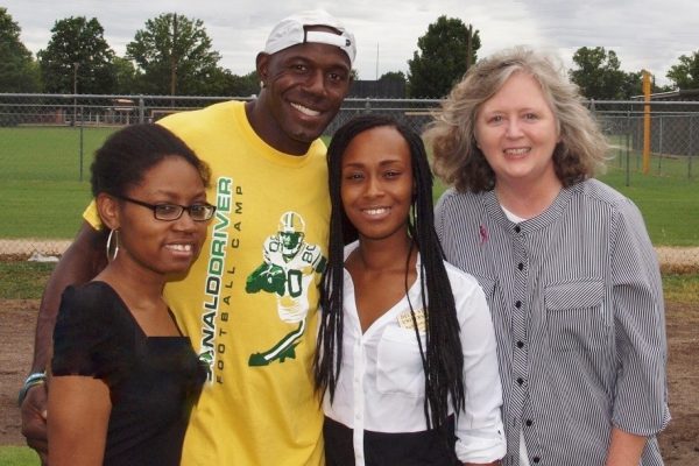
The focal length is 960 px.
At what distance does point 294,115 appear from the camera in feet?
9.75

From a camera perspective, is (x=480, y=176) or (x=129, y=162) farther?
(x=480, y=176)

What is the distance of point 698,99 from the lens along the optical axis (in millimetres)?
49719

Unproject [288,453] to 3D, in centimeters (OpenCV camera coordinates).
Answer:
(-18, 65, 281)

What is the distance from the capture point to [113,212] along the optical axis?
8.08ft

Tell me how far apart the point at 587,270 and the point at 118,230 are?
133cm

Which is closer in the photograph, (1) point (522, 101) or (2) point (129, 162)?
(2) point (129, 162)

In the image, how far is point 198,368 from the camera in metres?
2.57

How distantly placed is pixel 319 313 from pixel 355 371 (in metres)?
0.24

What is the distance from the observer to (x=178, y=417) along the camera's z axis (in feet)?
8.02

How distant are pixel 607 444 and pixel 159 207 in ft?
4.91

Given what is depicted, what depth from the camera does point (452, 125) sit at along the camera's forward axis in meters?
3.14

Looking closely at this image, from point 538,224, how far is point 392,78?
210 feet

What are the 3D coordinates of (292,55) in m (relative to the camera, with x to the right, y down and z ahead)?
(-0.17, -0.55, 2.96)

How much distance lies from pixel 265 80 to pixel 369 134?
17.2 inches

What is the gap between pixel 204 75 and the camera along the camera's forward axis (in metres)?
62.4

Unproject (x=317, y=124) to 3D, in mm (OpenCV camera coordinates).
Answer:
(-100, -339, 2996)

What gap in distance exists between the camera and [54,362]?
86.3 inches

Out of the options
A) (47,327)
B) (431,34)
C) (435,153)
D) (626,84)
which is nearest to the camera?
(47,327)

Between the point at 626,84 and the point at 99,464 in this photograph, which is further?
the point at 626,84

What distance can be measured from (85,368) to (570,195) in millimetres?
1527

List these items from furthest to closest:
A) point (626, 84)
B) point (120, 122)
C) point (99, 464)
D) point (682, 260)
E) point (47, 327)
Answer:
point (626, 84)
point (120, 122)
point (682, 260)
point (47, 327)
point (99, 464)

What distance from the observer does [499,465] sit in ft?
9.14
